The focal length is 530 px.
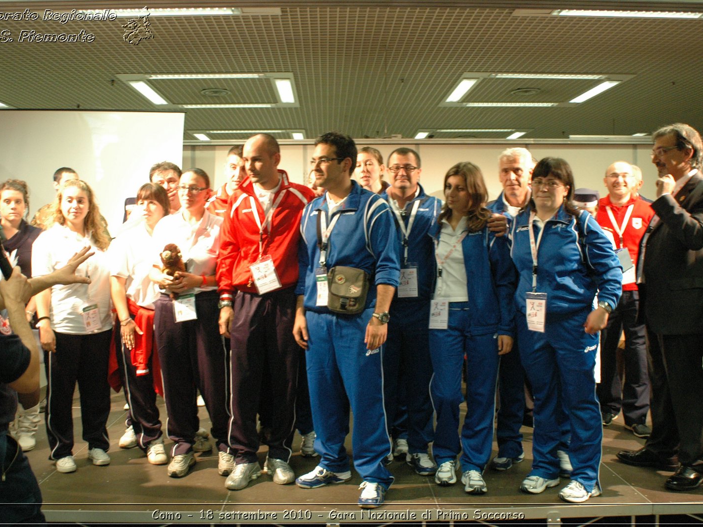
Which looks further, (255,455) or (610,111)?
(610,111)

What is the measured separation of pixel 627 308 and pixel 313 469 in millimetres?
2345

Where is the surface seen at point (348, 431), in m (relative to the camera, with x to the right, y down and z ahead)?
(-0.02, 0.84, 2.64)

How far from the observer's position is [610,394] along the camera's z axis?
361 centimetres

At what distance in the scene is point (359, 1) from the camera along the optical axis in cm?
311

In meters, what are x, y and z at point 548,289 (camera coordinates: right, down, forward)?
(0.93, 0.12, 2.51)

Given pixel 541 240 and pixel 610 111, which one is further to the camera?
pixel 610 111

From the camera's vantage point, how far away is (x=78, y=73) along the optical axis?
502 centimetres

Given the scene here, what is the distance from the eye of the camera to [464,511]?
2339 millimetres

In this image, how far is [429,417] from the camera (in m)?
2.76

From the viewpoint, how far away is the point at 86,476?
2.73 metres

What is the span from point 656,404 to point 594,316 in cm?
93

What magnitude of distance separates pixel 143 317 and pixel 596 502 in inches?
96.3

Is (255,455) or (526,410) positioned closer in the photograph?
(255,455)

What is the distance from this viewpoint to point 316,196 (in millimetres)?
3121

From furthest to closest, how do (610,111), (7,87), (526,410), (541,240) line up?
(610,111) > (7,87) > (526,410) > (541,240)

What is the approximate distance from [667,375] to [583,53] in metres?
3.88

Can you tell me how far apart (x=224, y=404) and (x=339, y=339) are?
825 mm

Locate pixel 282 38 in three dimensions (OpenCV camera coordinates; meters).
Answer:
(-0.63, -2.05, 4.81)

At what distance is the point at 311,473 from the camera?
2.58 meters

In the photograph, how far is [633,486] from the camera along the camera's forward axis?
2.61 meters

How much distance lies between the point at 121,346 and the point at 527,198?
251 cm

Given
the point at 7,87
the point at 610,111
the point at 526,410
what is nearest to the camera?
the point at 526,410
